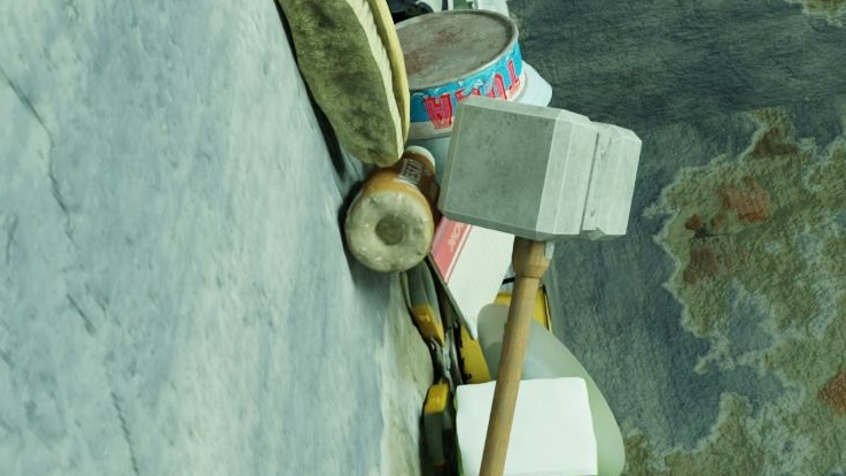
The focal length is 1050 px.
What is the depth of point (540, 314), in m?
1.044
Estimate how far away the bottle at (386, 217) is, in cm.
75.4
